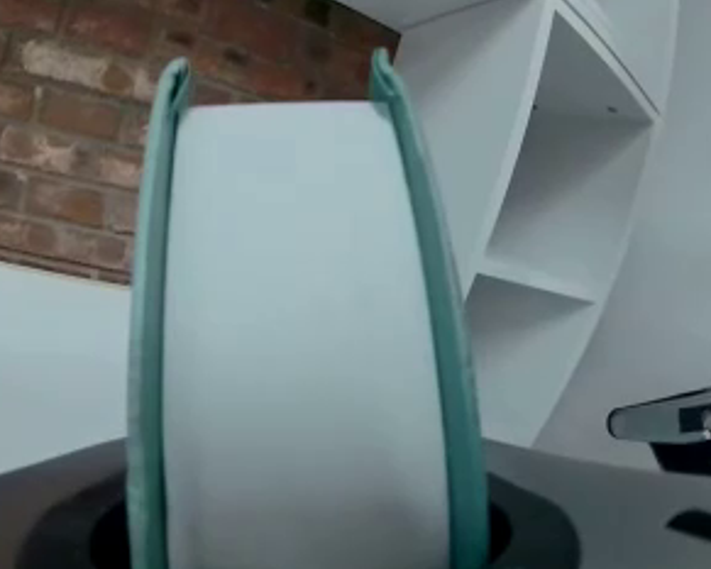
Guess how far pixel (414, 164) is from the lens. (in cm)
8.1 cm from the camera.

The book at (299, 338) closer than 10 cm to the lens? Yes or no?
yes

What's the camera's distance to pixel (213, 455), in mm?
Its depth is about 65 mm.

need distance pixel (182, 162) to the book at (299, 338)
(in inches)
That's roughly 1.9 in.

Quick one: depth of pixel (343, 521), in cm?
The camera is 6.9 cm from pixel (343, 521).

